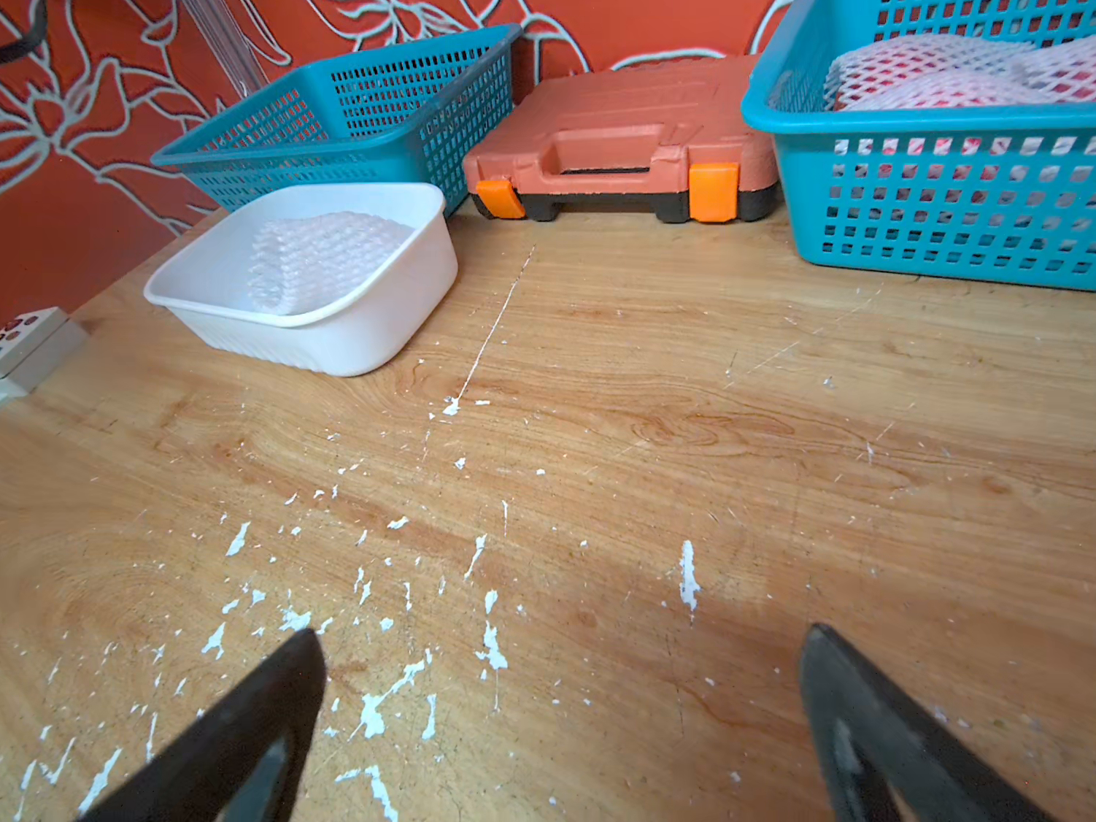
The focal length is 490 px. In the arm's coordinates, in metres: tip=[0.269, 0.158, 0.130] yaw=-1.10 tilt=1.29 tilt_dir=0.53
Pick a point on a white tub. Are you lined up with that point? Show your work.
White tub: pixel (333, 341)
Where the gripper would land, going straight down: (638, 783)
Error right in the picture: about -0.172 m
Error up in the picture: about 0.212 m
Picture right, in the arm's axes = (cos(yaw), sin(yaw)) = (cos(-1.10), sin(-1.10)) = (0.454, -0.891)
Picture up, in the arm's axes = (-sin(yaw), cos(yaw)) = (0.891, 0.454)
Move = error right * picture right + error up * picture up = -0.172 * (0.454, -0.891) + 0.212 * (0.891, 0.454) = (0.111, 0.249) m
Goal = tip + move = (0.269, 0.158) + (0.111, 0.249) = (0.380, 0.407) m
Distance to move = sqrt(0.111^2 + 0.249^2) = 0.273 m
Lined up (within 0.02 m)? 0.273 >= 0.02, so no
